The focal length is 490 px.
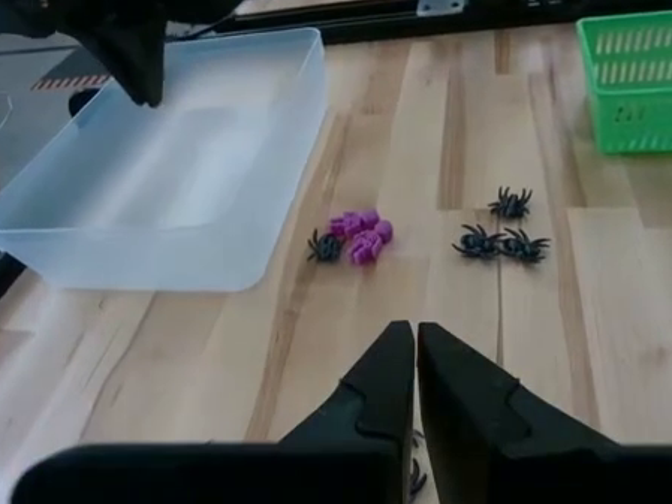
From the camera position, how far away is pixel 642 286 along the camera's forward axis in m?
0.257

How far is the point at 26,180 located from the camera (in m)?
0.356

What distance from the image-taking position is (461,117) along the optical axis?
405 mm

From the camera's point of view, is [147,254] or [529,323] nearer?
[529,323]

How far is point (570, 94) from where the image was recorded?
393 millimetres

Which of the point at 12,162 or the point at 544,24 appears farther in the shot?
the point at 12,162

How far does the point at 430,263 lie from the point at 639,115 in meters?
0.170

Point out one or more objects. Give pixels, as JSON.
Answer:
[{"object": "clear tray", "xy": [172, 156]}]

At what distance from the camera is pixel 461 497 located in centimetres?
7.0

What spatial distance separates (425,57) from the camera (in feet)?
1.599

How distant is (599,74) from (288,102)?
0.252 meters

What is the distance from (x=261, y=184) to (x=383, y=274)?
97 mm

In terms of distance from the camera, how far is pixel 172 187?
42.1 cm

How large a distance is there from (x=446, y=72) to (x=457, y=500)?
450 millimetres

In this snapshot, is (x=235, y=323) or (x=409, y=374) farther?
(x=235, y=323)

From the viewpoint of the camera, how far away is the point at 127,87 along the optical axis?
0.350 meters

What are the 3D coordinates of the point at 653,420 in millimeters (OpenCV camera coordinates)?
(146, 78, 210)

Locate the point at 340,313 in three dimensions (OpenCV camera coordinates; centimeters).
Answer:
(0.3, 3.7, 29.3)
